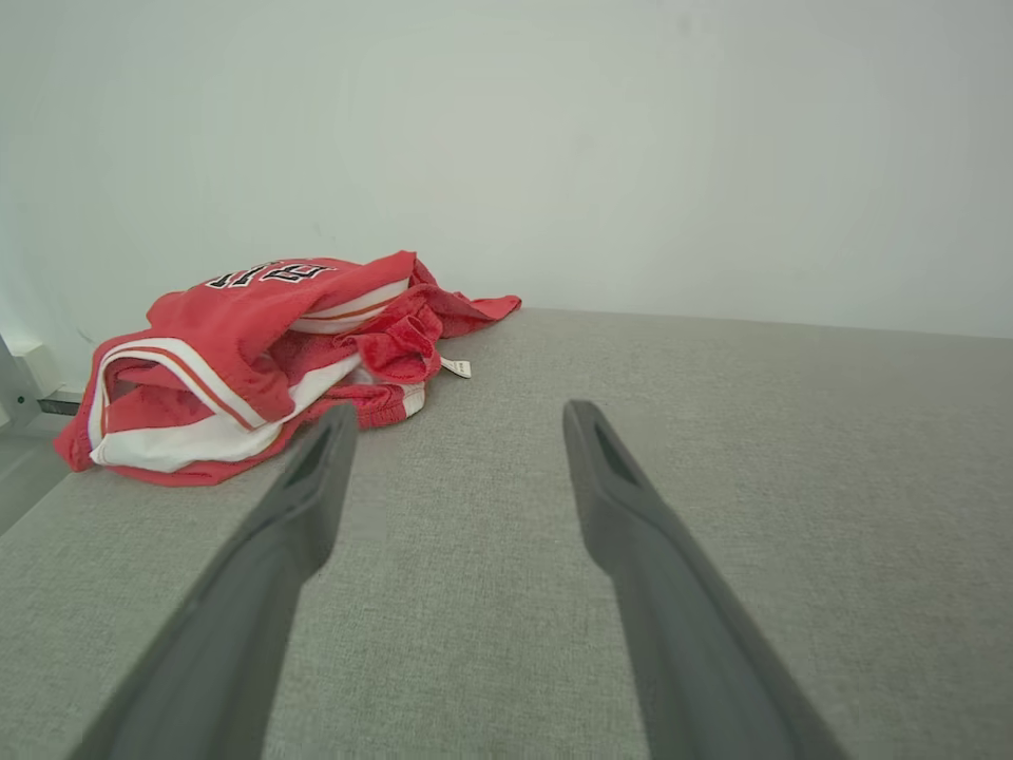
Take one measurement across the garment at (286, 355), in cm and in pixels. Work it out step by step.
Real size ≈ 29.9 cm
Opposite edges: (61, 432), (464, 296)
Size in the image = sqrt((464 - 61)^2 + (432 - 296)^2) = 425 px
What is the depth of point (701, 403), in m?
0.336
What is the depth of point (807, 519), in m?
0.254
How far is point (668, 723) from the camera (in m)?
0.062
